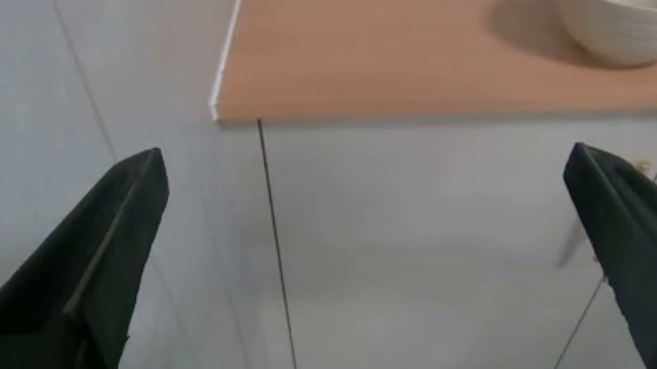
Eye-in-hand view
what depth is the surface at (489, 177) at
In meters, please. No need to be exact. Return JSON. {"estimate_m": 0.52}
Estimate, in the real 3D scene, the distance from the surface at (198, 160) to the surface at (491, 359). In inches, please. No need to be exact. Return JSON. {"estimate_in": 23}
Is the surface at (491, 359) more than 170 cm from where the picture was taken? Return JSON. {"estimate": false}
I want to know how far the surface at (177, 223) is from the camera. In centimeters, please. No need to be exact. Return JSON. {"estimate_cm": 37}
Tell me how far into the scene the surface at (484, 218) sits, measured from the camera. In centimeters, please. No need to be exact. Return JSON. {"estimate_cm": 57}
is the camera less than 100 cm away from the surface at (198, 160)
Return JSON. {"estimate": true}
